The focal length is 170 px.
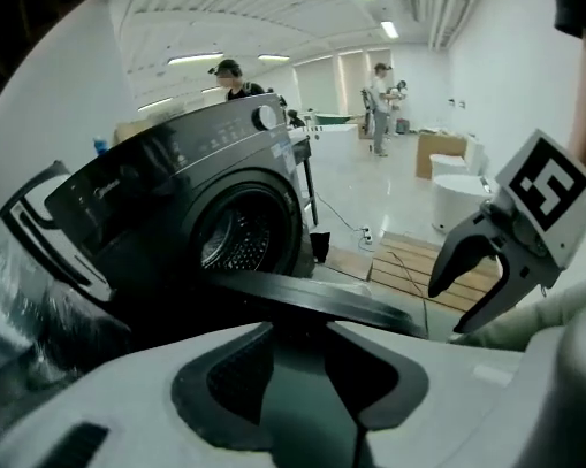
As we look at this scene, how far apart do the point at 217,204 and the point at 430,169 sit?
9.415ft

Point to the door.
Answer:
(310,299)

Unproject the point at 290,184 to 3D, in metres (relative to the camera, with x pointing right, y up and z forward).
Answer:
(-0.008, 0.166, 0.571)

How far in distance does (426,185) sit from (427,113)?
133.57 inches

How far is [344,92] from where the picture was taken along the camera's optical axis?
14.829 ft

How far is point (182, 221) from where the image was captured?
0.318 metres

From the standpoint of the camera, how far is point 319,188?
8.110 feet

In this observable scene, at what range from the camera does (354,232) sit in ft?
5.246

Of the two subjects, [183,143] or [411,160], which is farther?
[411,160]

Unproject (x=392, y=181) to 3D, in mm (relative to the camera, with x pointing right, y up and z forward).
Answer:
(1451, 790, 2298)

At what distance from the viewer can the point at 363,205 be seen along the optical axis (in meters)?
1.942

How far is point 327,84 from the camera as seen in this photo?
180.37 inches

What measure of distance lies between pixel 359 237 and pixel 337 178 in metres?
1.421

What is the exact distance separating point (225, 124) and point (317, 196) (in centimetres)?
204.6

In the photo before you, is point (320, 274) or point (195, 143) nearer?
point (195, 143)

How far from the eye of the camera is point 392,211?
176.0 cm

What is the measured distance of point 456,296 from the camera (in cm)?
73.4

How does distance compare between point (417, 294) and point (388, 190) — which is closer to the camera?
point (417, 294)
